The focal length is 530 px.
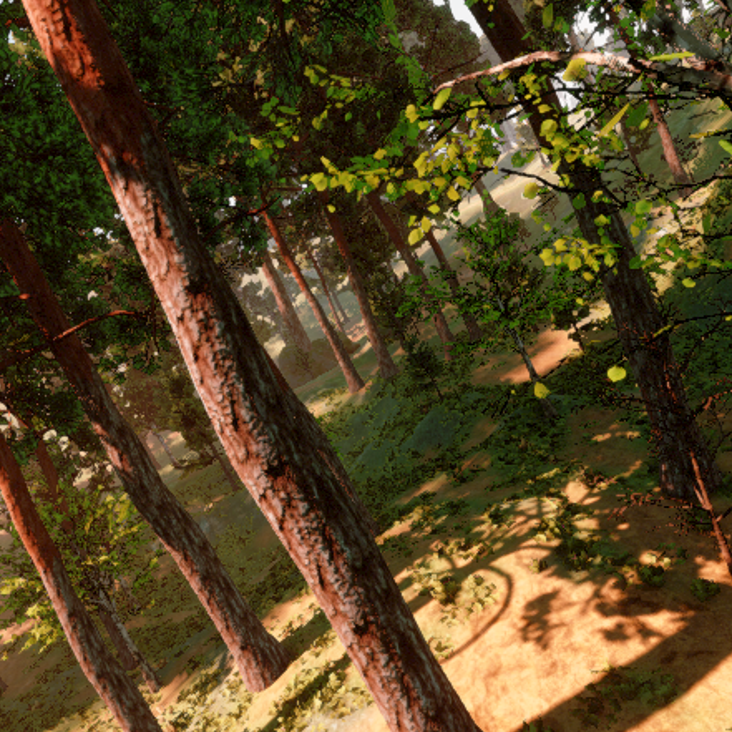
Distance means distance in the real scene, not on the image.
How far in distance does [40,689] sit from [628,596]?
23.0 metres

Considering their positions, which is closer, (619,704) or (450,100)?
(450,100)

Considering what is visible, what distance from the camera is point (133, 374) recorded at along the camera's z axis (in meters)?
48.6

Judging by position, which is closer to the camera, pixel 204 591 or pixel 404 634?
pixel 404 634

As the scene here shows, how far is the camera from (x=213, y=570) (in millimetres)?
12926

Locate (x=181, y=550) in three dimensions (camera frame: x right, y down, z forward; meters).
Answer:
(-4.62, 4.62, 12.63)

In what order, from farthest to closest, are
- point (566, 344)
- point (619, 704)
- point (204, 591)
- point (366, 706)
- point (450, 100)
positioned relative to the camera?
point (566, 344) → point (204, 591) → point (366, 706) → point (619, 704) → point (450, 100)

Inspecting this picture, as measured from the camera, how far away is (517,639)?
35.3 ft

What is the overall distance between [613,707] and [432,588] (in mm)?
5257

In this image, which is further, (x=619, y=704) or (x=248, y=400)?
(x=619, y=704)

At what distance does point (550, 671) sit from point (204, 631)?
14.4m

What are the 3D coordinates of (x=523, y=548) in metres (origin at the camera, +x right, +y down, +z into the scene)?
(3.88, 4.60, 13.34)

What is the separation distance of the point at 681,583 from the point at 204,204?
16096mm

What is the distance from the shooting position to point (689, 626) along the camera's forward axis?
9775 mm

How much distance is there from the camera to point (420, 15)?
1528 inches

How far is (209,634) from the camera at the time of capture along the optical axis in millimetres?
18913

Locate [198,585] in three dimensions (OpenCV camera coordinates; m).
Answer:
(-4.26, 5.56, 12.78)

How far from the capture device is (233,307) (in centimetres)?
663

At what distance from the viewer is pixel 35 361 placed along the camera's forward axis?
37.9ft

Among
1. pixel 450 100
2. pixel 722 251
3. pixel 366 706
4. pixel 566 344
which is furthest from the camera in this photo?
pixel 566 344

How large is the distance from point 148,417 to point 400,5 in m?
36.1

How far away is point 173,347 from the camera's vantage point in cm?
4202

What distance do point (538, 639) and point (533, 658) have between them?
478 mm
